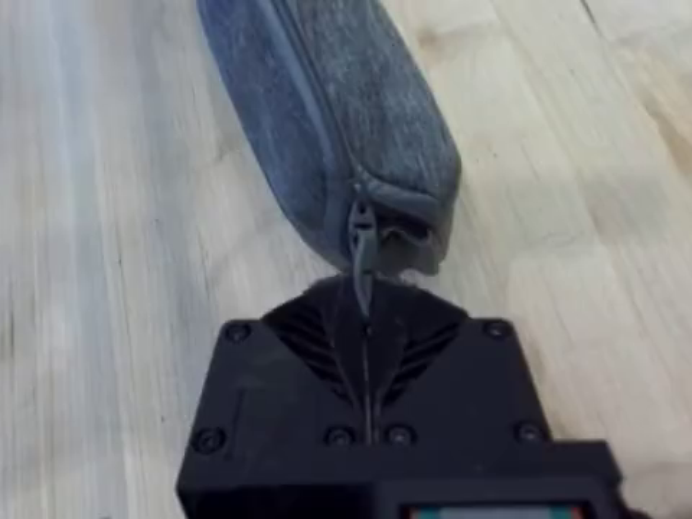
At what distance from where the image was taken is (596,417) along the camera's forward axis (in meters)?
0.21

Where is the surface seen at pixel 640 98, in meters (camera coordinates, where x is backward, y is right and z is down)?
(-0.253, 0.145, -0.079)

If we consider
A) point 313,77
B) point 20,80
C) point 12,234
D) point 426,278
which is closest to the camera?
point 313,77

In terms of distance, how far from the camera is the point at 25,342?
0.27m

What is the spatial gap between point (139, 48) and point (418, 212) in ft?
0.71

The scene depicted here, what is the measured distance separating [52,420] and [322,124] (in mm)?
191

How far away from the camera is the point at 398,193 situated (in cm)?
20.9

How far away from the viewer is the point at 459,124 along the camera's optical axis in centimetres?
26.6

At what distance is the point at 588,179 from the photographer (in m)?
0.24

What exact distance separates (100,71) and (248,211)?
141 millimetres

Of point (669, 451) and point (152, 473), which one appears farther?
point (152, 473)

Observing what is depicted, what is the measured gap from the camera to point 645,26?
0.27 metres

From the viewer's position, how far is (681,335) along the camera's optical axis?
0.22 meters

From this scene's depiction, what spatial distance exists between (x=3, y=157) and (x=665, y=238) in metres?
0.35

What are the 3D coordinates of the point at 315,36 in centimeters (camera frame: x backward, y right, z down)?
(-20.7, -1.2, -8.8)

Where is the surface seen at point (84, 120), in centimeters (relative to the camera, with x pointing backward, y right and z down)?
(-31.1, -15.2, -8.1)

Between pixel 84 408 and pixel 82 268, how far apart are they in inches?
2.81

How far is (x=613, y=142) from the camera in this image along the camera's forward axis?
9.76 inches

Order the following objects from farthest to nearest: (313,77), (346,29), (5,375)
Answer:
(5,375) > (346,29) > (313,77)

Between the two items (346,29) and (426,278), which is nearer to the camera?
(346,29)

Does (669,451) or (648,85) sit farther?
(648,85)

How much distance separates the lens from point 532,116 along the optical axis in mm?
260

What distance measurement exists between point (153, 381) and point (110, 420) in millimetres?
26
